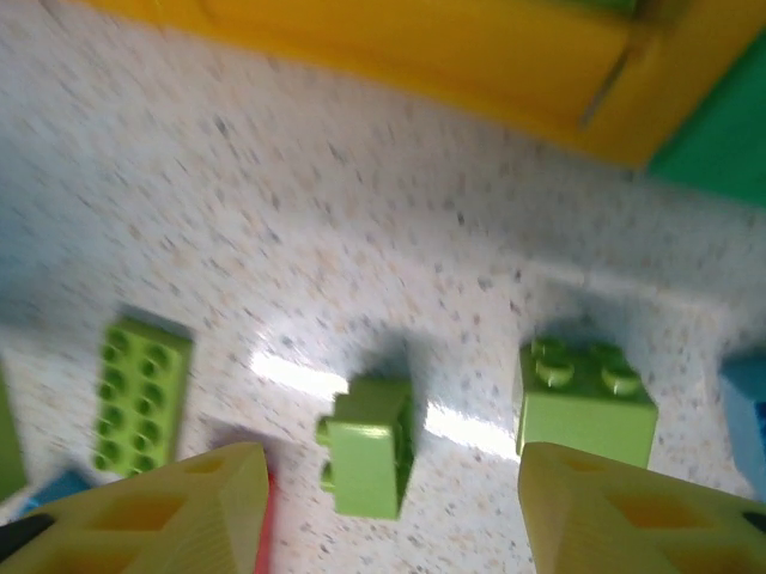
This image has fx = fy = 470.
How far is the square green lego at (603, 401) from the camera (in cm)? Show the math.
Actual span: about 3.1 cm
Edge pixels: (524, 394), (656, 407)
Apparent span = sqrt((656 - 524)^2 + (407 - 394)^2) = 133 px
Distance = focal length * actual span / apparent span = 470 * 3.1 / 133 = 11.0 cm
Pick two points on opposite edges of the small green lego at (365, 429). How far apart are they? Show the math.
Actual span: about 4.5 cm
Edge pixels: (365, 374), (365, 517)
Apparent span = 517 - 374 = 143 px
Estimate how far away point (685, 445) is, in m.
0.143
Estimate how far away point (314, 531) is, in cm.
18.3
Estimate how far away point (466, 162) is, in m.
0.136
